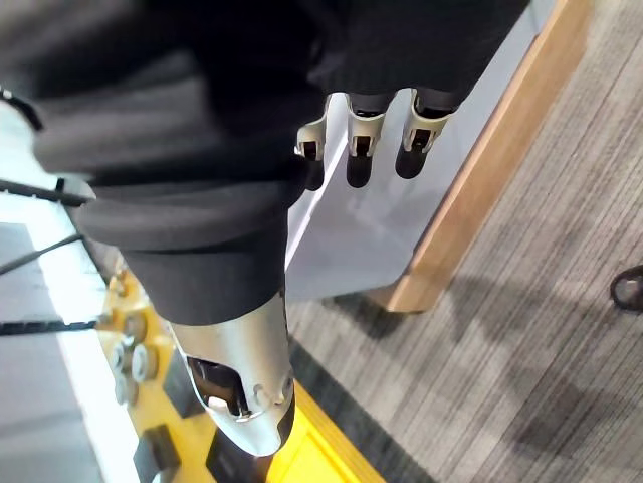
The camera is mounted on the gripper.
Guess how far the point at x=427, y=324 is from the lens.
~59.8 centimeters

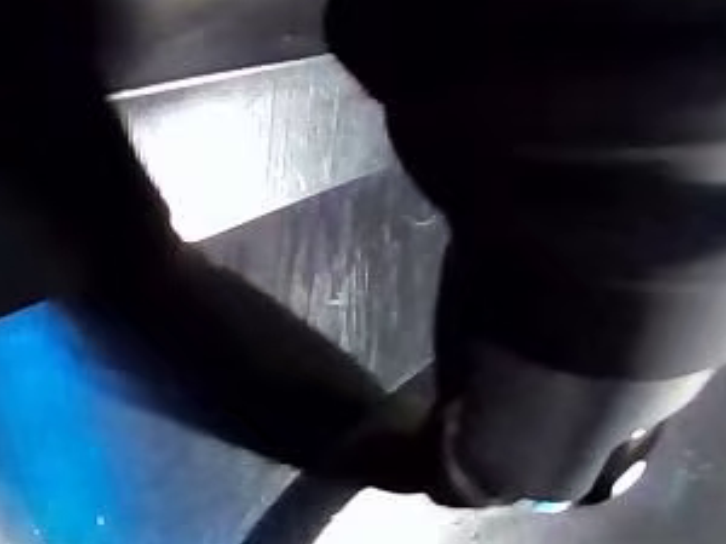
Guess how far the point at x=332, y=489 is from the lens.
~9.6 centimeters

